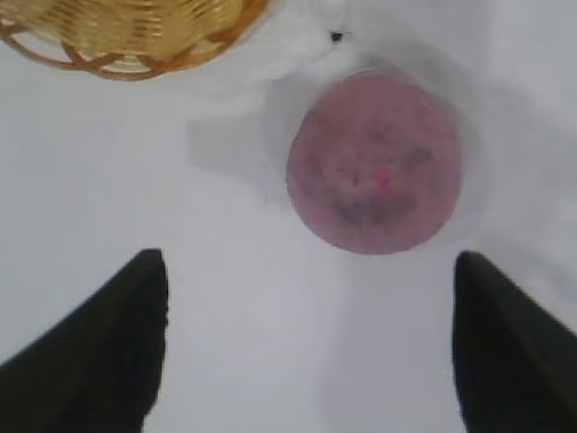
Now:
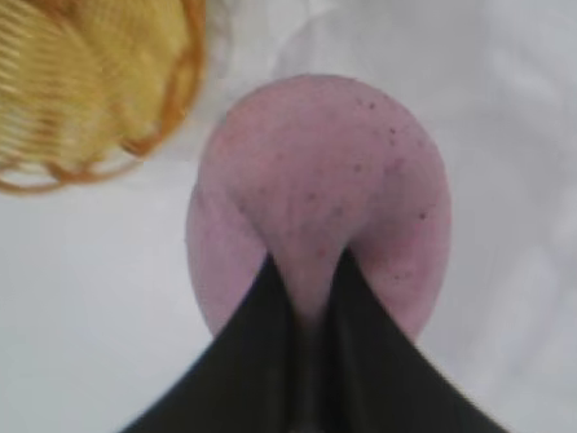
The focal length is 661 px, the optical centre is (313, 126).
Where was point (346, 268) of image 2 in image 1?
on the gripper
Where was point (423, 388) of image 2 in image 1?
on the gripper
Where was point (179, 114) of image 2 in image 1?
[257, 8]
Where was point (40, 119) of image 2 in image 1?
[132, 27]
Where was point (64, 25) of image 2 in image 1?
out of view
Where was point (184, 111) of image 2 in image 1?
[262, 5]
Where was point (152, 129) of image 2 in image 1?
[232, 24]
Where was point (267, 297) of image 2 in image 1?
on the gripper
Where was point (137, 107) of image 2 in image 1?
[218, 10]
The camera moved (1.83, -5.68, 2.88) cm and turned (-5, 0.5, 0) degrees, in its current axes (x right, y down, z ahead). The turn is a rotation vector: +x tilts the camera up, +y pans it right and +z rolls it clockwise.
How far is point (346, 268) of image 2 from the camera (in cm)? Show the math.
In image 1: it moves with the camera, so can't triangulate
Depth by eye ~ 11.1 cm
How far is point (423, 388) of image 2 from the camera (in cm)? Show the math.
In image 1: it moves with the camera, so can't triangulate
Depth by eye ~ 7.8 cm
